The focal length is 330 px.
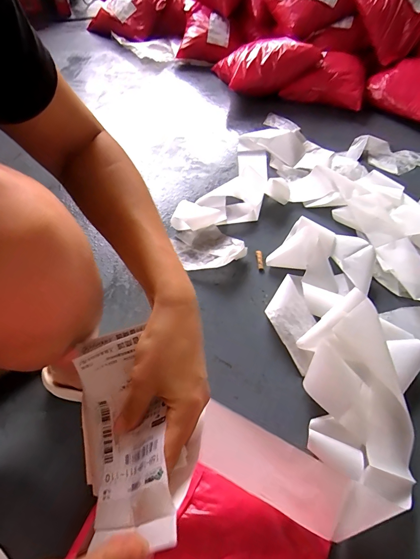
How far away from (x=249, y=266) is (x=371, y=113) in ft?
2.441

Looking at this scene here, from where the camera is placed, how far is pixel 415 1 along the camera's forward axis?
100.8 cm

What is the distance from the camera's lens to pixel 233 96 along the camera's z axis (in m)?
1.057

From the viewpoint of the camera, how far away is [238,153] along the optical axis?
885mm

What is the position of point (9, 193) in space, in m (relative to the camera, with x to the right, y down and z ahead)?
(-0.094, -0.041, 0.155)

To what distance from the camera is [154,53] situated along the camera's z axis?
1154 millimetres

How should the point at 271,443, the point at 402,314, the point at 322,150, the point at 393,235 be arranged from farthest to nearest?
1. the point at 322,150
2. the point at 393,235
3. the point at 402,314
4. the point at 271,443

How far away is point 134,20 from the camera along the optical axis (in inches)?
46.81

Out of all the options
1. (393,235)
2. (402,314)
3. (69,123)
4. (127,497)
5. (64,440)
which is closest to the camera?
(127,497)

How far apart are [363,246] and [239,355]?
0.338 m

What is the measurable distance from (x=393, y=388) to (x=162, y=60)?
1227 millimetres

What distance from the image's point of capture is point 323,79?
0.999 meters

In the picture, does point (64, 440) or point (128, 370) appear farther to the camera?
point (64, 440)

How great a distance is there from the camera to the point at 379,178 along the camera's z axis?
79.3 cm

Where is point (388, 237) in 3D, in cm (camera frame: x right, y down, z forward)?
(37.4, -8.9, 69.0)

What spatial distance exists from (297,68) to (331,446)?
1.022m

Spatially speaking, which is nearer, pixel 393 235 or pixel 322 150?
pixel 393 235

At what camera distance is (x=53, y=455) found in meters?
0.485

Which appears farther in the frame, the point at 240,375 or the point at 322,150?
the point at 322,150

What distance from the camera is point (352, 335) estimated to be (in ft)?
1.704

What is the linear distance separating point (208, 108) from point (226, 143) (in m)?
0.229

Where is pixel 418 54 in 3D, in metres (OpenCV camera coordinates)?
(0.638, -0.689, 1.009)

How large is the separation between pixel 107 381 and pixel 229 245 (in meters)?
0.460
